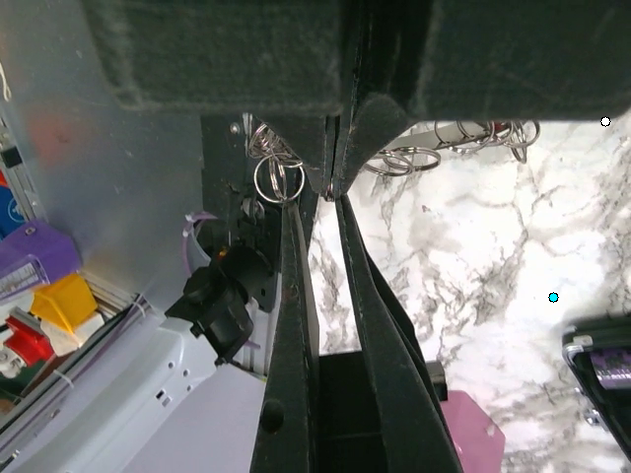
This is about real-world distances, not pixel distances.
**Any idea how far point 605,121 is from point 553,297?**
16.9 centimeters.

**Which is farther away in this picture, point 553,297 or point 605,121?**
Point 553,297.

